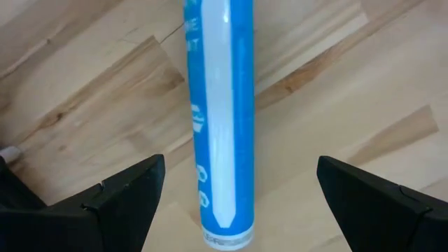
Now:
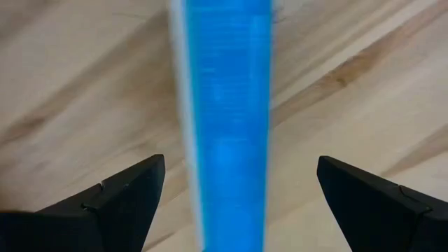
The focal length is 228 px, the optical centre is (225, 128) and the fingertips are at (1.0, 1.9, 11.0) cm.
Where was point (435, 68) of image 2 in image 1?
[368, 79]
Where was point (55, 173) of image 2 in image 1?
[70, 154]
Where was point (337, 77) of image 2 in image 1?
[284, 85]
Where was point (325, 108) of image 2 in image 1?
[277, 110]
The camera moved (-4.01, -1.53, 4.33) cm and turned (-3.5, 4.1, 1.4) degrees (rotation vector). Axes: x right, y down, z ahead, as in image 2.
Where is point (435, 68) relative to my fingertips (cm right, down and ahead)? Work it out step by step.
Same point in image 1: (368, 79)
Lens distortion: small
Corrected for the turn = (368, 79) rotated by (3.5, -4.1, -1.4) degrees = (347, 63)
Shift in x = 347 - 435 = -88 px
Pixels from centre = 347 - 225 = 122 px
Depth = (focal length * move right - pixels from centre * move ahead) / shift = (228 * (-4.01) - 122 * 4.33) / (-88) = (-914.28 - 528.26) / (-88) = -1442.54 / (-88) = 16.4 cm
Right of the camera ≈ 15.3 cm
Down from the camera ≈ -4.4 cm
From the fingertips = (right, down, depth) - fingertips = (15.3, -4.4, 16.4) - (1.0, 1.9, 11.0) = (14.3, -6.3, 5.4) cm
Would the fingertips close on that exact spot? no
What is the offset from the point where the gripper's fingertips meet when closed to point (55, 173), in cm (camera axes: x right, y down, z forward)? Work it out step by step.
Same point in image 1: (70, 154)
Lens distortion: small
Corrected for the turn = (70, 154) rotated by (3.5, -4.1, -1.4) degrees = (46, 145)
Shift in y = 145 - 173 = -28 px
Pixels from centre = 145 - 128 = 17 px
Depth = (focal length * move down - pixels from centre * move ahead) / shift = (228 * (-1.53) - 17 * 4.33) / (-28) = (-348.84 - 73.61) / (-28) = -422.45 / (-28) = 15.1 cm
Right of the camera ≈ -11.4 cm
Down from the camera ≈ 3.1 cm
From the fingertips = (right, down, depth) - fingertips = (-11.4, 3.1, 15.1) - (1.0, 1.9, 11.0) = (-12.4, 1.2, 4.1) cm
Would the fingertips close on that exact spot? no
